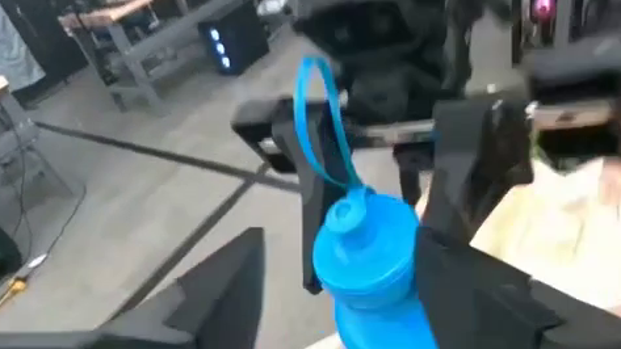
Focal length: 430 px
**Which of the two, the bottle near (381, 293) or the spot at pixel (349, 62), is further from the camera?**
The spot at pixel (349, 62).

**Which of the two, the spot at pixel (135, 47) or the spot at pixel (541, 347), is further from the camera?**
The spot at pixel (135, 47).

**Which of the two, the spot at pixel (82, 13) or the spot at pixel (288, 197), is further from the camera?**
The spot at pixel (82, 13).

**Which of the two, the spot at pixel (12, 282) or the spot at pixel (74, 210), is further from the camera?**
The spot at pixel (74, 210).

